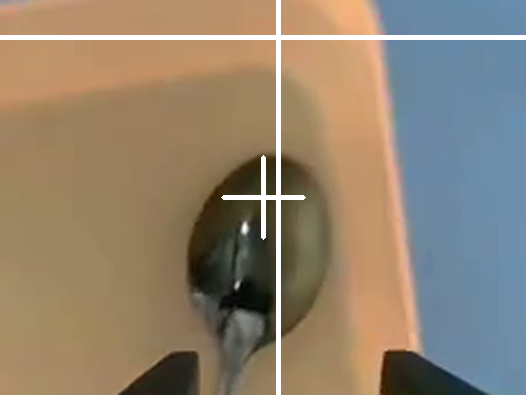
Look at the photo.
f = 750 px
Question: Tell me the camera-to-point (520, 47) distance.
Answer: Approx. 8.6in

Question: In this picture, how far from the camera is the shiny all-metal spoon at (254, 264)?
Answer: Approx. 7.8in

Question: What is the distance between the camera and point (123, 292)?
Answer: Approx. 8.4in

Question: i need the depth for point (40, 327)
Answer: Approx. 8.4in

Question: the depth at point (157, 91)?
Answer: Approx. 8.6in

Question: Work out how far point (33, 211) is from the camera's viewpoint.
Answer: Approx. 8.5in

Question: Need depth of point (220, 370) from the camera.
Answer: Approx. 8.3in

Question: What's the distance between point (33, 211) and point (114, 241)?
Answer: Approx. 1.0in

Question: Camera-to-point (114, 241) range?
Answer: Approx. 8.5in

